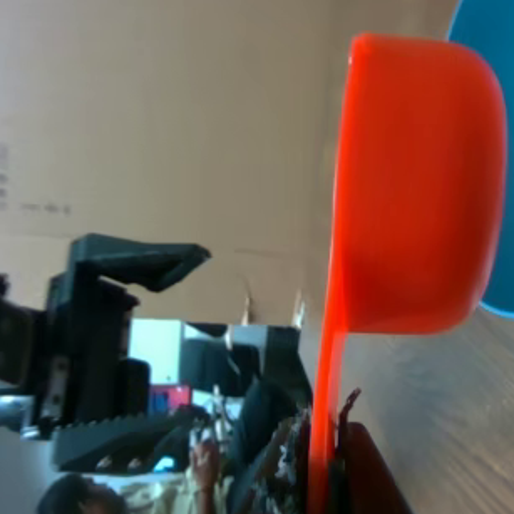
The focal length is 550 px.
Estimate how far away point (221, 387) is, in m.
3.438
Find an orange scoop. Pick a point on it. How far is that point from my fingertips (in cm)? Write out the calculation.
Where the fingertips would meet: at (336, 448), depth ≈ 9.5 cm
Orange scoop: at (421, 148), depth ≈ 9.0 cm
Forward = object depth - fingertip depth = 9.0 - 9.5 = -0.5 cm
Right of the fingertips ≈ 1.4 cm
Down from the fingertips ≈ -5.1 cm
Total distance = √(forward² + right² + down²) = √((-0.5)² + 1.4² + (-5.1)²) = 5.3 cm
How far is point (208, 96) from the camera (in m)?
0.926
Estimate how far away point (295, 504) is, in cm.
6.4
